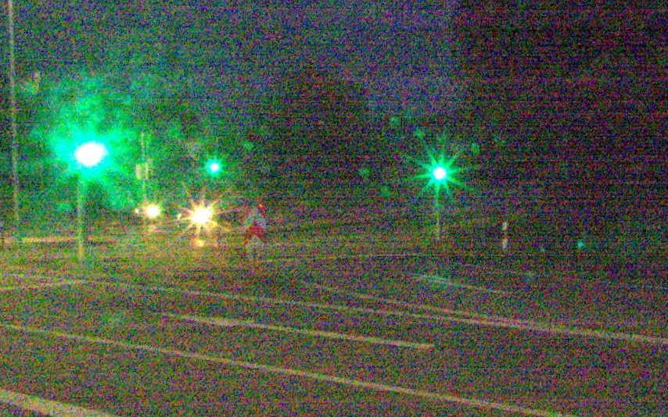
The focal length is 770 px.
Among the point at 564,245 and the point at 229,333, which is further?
the point at 564,245

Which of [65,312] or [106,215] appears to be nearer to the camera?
[65,312]

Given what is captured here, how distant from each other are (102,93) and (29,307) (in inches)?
2066

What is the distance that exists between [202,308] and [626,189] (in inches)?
509

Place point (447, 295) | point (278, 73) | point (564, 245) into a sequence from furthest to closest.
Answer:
point (278, 73)
point (564, 245)
point (447, 295)

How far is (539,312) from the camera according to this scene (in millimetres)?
10628

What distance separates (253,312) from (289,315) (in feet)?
2.01

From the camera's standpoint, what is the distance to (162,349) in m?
8.56

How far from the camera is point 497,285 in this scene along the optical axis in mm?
14417

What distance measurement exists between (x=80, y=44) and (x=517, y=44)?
11700 mm

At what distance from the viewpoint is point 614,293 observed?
12.8 metres

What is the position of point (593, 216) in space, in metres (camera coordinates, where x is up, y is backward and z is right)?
(-0.25, -21.98, 7.71)

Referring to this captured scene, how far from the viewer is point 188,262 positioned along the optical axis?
18472 millimetres

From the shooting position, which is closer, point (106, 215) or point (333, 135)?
point (106, 215)

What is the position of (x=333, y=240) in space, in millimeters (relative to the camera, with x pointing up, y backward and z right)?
(-1175, -29307, 71)

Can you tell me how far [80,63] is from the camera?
65.2ft

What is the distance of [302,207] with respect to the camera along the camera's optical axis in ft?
179

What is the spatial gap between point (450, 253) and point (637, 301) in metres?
10.3

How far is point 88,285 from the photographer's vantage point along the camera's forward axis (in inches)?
599

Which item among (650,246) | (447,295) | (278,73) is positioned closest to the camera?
(447,295)

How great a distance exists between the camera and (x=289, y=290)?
14.0m

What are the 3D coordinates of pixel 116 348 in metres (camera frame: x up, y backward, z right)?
(-1.41, -8.75, -2.20)

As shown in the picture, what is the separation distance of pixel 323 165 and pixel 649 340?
6201 centimetres
